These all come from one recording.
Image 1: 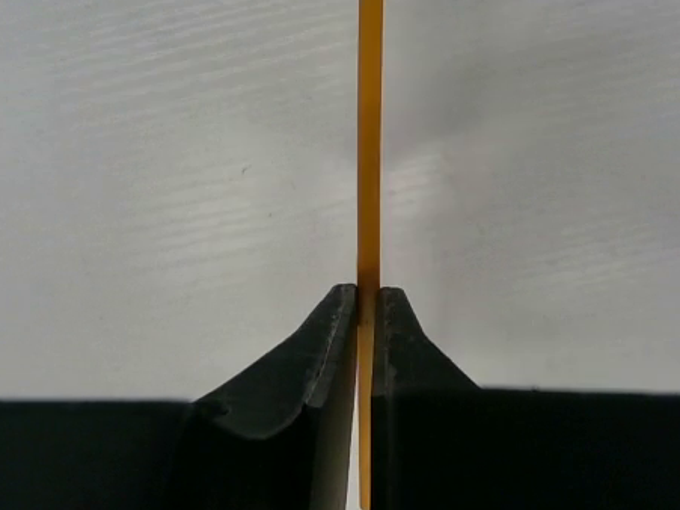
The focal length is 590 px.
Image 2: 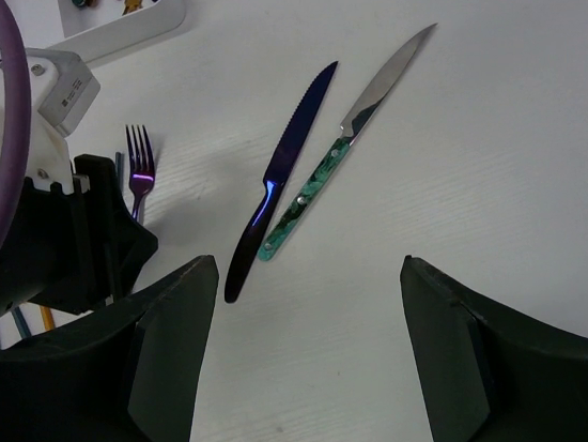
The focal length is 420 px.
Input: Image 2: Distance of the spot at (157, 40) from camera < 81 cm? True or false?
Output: True.
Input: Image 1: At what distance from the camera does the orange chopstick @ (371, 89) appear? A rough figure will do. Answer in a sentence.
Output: That's 16 cm.
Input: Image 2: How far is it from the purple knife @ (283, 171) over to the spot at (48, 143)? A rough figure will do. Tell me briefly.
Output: Estimated: 17 cm.
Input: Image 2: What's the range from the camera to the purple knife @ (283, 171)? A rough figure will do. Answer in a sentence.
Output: The camera is 34 cm from the purple knife @ (283, 171).
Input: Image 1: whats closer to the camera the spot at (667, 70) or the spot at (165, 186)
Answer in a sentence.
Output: It's the spot at (667, 70).
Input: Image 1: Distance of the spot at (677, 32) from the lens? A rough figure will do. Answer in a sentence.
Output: I'd estimate 15 cm.
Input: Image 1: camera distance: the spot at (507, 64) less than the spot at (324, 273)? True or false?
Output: True.
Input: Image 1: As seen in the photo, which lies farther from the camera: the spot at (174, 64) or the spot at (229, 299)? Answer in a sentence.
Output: I think the spot at (229, 299).
